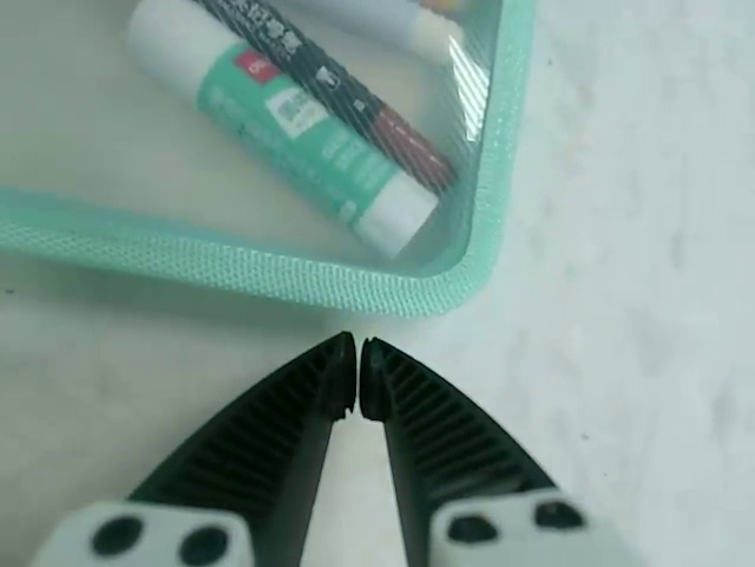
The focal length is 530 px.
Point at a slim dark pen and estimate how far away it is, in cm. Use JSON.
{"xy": [341, 100], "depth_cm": 16.4}
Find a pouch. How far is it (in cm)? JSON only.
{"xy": [235, 266], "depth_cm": 14.4}
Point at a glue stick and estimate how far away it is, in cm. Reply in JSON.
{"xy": [282, 124], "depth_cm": 15.8}
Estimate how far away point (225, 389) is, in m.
0.162
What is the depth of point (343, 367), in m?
0.131
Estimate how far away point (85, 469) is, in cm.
15.3
